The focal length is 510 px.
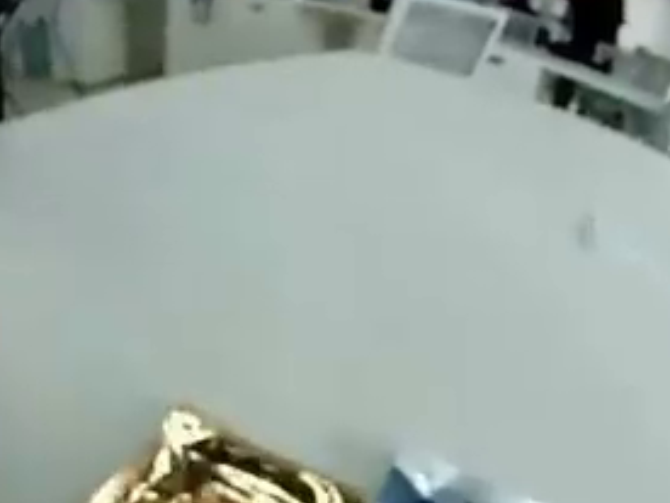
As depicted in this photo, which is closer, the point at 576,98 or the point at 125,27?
the point at 576,98

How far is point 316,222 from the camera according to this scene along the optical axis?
28.1cm

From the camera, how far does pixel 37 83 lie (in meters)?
2.957

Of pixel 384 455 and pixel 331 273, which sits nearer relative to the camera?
pixel 384 455

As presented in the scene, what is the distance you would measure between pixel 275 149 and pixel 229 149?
0.117 ft

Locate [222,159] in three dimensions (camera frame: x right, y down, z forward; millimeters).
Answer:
(-75, -63, 342)

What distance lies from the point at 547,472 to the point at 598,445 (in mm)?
31

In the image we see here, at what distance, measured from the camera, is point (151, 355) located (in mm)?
170

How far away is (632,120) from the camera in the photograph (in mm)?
2335

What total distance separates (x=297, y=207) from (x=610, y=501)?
219 millimetres

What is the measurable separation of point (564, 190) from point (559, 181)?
2.5 centimetres

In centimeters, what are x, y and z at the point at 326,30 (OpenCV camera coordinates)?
(-0.6, -107.3, 235.4)

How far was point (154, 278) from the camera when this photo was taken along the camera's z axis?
8.27 inches

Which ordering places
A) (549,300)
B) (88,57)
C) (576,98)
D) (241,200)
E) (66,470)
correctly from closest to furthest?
(66,470) → (549,300) → (241,200) → (576,98) → (88,57)

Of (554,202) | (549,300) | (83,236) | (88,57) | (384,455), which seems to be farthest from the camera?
(88,57)

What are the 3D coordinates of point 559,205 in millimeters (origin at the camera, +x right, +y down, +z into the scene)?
(182, -38, 387)

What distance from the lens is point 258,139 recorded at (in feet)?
1.266

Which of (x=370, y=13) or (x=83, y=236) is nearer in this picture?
(x=83, y=236)

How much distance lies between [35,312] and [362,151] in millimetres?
284

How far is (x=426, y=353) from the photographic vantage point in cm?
20.0

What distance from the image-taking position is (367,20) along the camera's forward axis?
7.360ft

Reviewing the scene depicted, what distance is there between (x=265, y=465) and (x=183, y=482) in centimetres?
2.5

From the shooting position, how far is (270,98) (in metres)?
0.505
